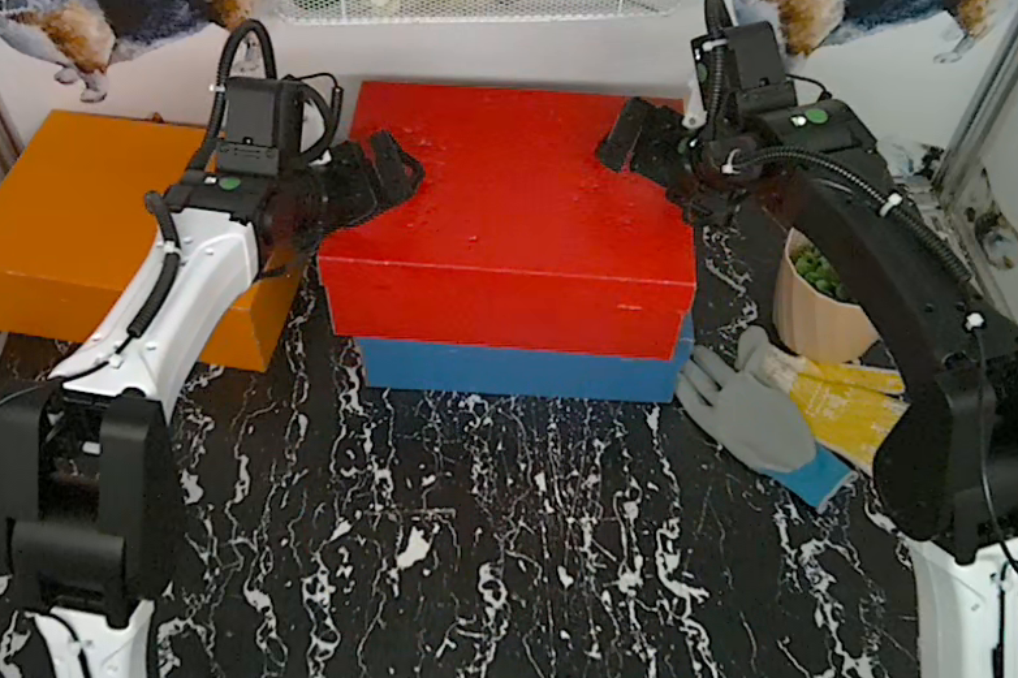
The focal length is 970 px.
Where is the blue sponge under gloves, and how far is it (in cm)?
(823, 475), 97.4 cm
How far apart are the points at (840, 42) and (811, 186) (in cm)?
55.3
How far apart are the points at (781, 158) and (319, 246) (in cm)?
41.3
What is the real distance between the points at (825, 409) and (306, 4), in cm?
66.6
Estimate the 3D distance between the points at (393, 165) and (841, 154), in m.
0.367
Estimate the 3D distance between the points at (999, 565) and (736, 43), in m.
0.401
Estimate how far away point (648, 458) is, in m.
0.993
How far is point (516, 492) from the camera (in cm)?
97.0
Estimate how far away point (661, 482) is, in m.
0.980
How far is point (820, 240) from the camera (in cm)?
65.5
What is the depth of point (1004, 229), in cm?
119.0
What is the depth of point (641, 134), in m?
0.863
